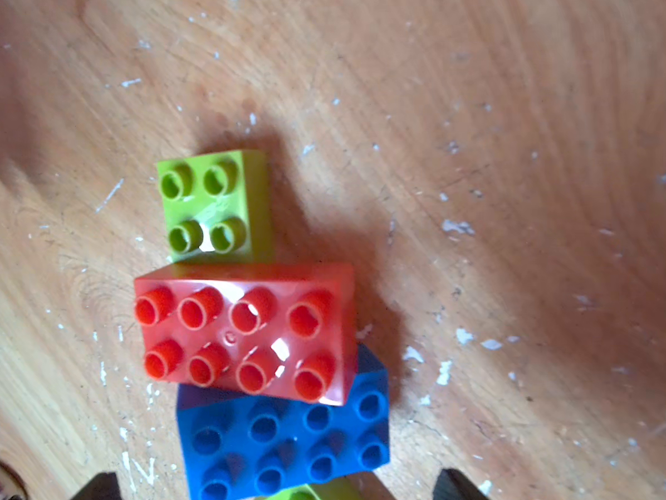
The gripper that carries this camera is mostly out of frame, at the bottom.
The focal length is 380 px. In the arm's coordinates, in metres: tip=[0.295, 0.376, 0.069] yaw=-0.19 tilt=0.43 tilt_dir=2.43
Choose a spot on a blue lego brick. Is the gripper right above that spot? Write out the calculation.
Blue lego brick: pixel (262, 446)
Spot straight below the gripper: (303, 447)
Error right in the image ≈ -0.011 m
Error up in the image ≈ 0.001 m
Image right, in the arm's axes = (cos(yaw), sin(yaw)) = (cos(-0.19), sin(-0.19)) = (0.982, -0.189)
Image up, in the arm's axes = (-sin(yaw), cos(yaw)) = (0.189, 0.982)
Move = error right * image right + error up * image up = -0.011 * (0.982, -0.189) + 0.001 * (0.189, 0.982) = (-0.011, 0.003) m
Goal = tip + move = (0.295, 0.376) + (-0.011, 0.003) = (0.284, 0.379) m
Length of the move = sqrt((-0.011)^2 + 0.003^2) = 0.011 m
Lined up (within 0.02 m)? 0.011 < 0.02, so yes
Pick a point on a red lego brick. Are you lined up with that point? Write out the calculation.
Red lego brick: pixel (243, 327)
Spot straight below the gripper: (303, 447)
Error right in the image ≈ -0.014 m
Error up in the image ≈ 0.037 m
Image right, in the arm's axes = (cos(yaw), sin(yaw)) = (cos(-0.19), sin(-0.19)) = (0.982, -0.189)
Image up, in the arm's axes = (-sin(yaw), cos(yaw)) = (0.189, 0.982)
Move = error right * image right + error up * image up = -0.014 * (0.982, -0.189) + 0.037 * (0.189, 0.982) = (-0.007, 0.039) m
Goal = tip + move = (0.295, 0.376) + (-0.007, 0.039) = (0.288, 0.415) m
Length of the move = sqrt((-0.007)^2 + 0.039^2) = 0.040 m
Lined up (within 0.02 m)? 0.040 >= 0.02, so no
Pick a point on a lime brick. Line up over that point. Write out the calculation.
Lime brick: pixel (213, 188)
Spot straight below the gripper: (303, 447)
Error right in the image ≈ -0.035 m
Error up in the image ≈ 0.069 m
Image right, in the arm's axes = (cos(yaw), sin(yaw)) = (cos(-0.19), sin(-0.19)) = (0.982, -0.189)
Image up, in the arm's axes = (-sin(yaw), cos(yaw)) = (0.189, 0.982)
Move = error right * image right + error up * image up = -0.035 * (0.982, -0.189) + 0.069 * (0.189, 0.982) = (-0.021, 0.074) m
Goal = tip + move = (0.295, 0.376) + (-0.021, 0.074) = (0.274, 0.450) m
Length of the move = sqrt((-0.021)^2 + 0.074^2) = 0.077 m
Lined up before the move (within 0.02 m)? 0.077 >= 0.02, so no
